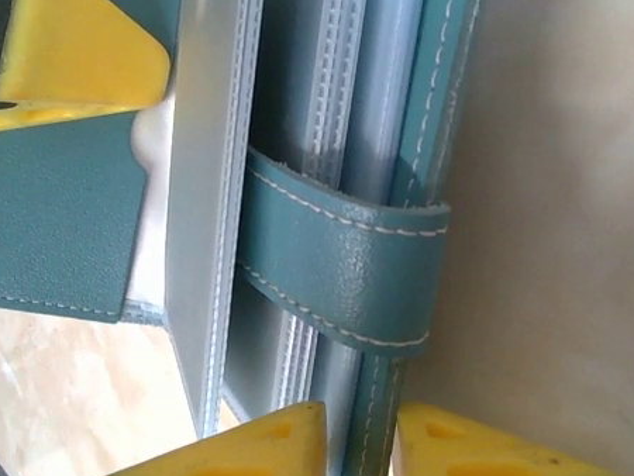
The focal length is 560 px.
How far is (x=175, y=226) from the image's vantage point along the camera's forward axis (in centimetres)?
12.6

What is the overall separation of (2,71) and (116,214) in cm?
4.6

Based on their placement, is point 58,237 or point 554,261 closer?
point 554,261

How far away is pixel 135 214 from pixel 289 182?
0.085 meters

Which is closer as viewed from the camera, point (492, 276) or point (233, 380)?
point (492, 276)

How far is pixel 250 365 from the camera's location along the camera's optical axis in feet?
0.352

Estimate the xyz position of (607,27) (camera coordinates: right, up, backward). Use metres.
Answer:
(0.043, 0.031, -0.077)

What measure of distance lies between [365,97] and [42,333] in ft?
0.660

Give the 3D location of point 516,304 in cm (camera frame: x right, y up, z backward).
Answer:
(3.4, -1.1, -9.3)

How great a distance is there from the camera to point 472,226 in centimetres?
9.7

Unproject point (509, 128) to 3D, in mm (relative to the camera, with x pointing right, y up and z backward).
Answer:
(32, 18, -90)

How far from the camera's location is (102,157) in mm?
148

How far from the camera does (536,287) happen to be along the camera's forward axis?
90 mm

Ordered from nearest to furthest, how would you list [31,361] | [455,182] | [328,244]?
[328,244] → [455,182] → [31,361]

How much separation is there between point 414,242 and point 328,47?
0.031m

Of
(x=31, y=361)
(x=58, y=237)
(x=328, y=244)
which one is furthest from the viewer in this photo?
(x=31, y=361)

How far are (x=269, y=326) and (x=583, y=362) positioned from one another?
5.3 cm

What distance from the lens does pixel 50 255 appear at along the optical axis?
15.0 cm

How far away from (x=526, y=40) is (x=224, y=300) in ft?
0.212

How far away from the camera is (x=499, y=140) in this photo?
0.299ft

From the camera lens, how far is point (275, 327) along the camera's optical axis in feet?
0.317

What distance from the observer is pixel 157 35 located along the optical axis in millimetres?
143

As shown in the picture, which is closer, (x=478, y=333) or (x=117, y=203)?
(x=478, y=333)
